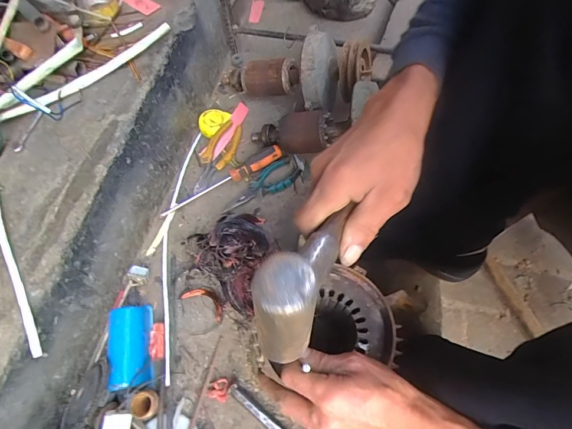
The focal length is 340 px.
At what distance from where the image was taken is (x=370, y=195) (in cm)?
25.8

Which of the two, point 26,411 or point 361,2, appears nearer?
point 26,411

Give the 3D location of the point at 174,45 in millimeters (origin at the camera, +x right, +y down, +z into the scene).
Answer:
(-197, -299, 596)

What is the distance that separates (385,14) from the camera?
834 millimetres

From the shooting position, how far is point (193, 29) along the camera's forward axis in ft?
2.105

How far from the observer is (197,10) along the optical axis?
640 mm

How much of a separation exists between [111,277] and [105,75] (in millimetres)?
327

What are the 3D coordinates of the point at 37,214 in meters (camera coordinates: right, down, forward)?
(-0.330, 0.000, 0.447)

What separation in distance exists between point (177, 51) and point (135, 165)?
229 mm

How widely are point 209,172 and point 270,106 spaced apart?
207mm

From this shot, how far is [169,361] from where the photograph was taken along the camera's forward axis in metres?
0.493

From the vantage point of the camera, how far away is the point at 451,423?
0.934ft

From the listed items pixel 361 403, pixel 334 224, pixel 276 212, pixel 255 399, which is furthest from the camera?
pixel 276 212

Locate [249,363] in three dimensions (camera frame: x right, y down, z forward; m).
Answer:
(-0.057, 0.231, 0.520)

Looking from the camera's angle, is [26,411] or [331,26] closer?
[26,411]

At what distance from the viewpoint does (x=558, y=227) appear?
0.514 m

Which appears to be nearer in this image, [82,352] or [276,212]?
[82,352]

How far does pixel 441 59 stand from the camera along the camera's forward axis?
28.9 cm

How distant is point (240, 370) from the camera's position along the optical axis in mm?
515

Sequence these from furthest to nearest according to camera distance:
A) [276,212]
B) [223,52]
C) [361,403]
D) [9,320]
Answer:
[223,52], [276,212], [9,320], [361,403]

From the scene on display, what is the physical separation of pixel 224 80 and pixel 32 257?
0.530m

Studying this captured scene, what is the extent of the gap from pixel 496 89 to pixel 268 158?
0.422m

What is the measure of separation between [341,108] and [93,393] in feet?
2.158
